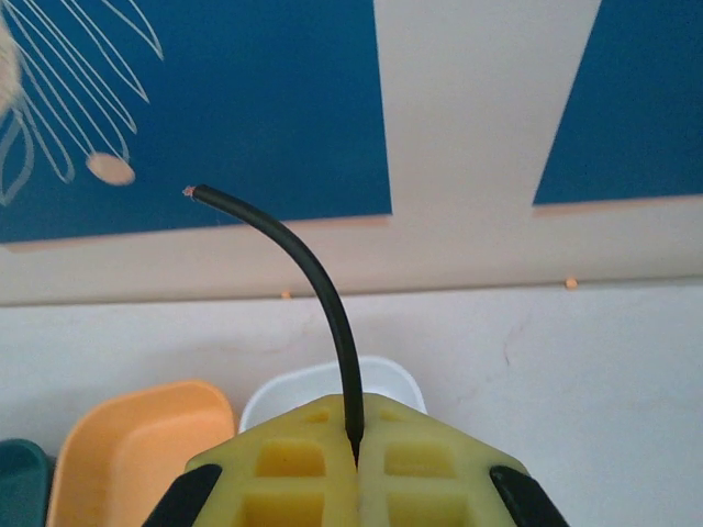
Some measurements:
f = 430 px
Ranking the surface at x=153, y=428 and the surface at x=569, y=462 by depth, the farther comes out as the surface at x=153, y=428.
The surface at x=542, y=160 sits 13.1 in from the camera.
Between the surface at x=360, y=105 and the surface at x=549, y=294, the greater distance from the camera belongs to the surface at x=549, y=294.
